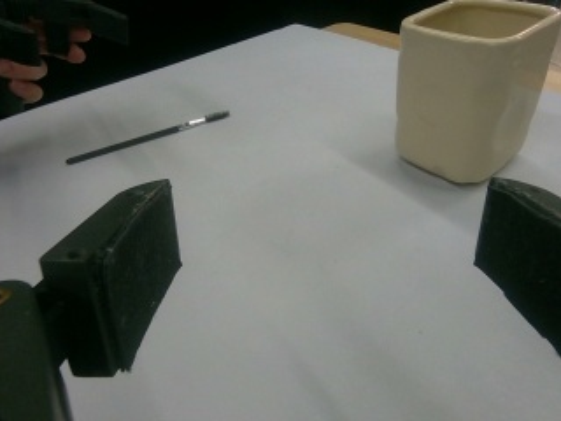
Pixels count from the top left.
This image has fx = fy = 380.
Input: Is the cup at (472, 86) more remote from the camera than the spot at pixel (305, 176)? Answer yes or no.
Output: no
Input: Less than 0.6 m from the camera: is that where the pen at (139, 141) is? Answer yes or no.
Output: yes
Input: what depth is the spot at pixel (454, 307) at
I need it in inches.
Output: 8.0 in
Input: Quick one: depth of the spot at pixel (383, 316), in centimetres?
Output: 20.7 cm
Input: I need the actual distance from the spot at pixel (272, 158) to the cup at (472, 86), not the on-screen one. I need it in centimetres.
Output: 17.6 cm
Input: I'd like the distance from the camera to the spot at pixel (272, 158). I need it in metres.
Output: 0.348 m
